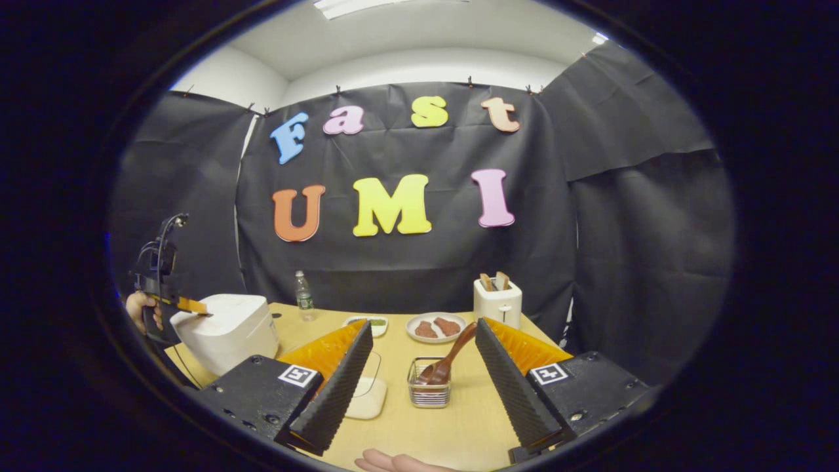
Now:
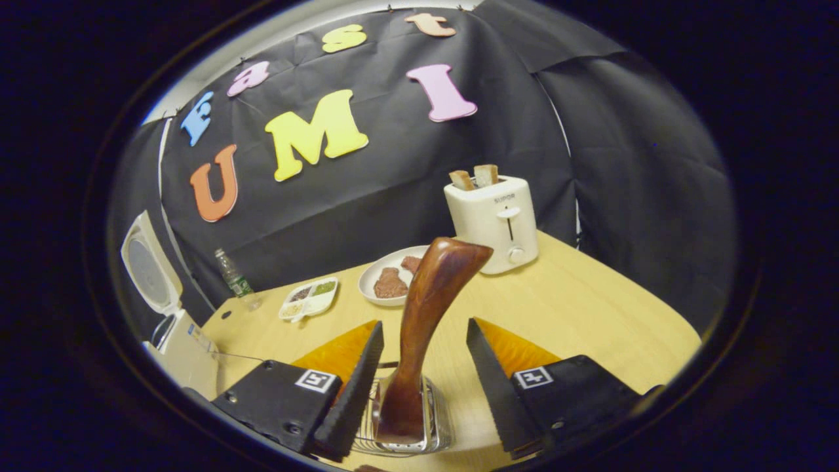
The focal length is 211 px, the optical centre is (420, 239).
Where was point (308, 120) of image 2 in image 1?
[390, 194]
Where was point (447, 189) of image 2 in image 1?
[475, 282]
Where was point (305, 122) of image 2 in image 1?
[387, 194]
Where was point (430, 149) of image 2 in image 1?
[473, 247]
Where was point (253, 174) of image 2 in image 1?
[335, 219]
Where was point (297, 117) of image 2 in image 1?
[381, 186]
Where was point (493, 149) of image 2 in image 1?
[518, 252]
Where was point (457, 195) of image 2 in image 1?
[480, 290]
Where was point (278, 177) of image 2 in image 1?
[356, 232]
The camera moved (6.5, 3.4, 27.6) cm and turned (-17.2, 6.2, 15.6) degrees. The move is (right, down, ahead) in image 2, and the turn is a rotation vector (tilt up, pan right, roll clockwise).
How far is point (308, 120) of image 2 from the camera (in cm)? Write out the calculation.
Same point in image 1: (390, 194)
Lens distortion: too large to triangulate
Depth by eye ≈ 54.2 cm
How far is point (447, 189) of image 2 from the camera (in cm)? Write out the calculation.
Same point in image 1: (475, 282)
Lens distortion: too large to triangulate
Depth by eye ≈ 40.5 cm
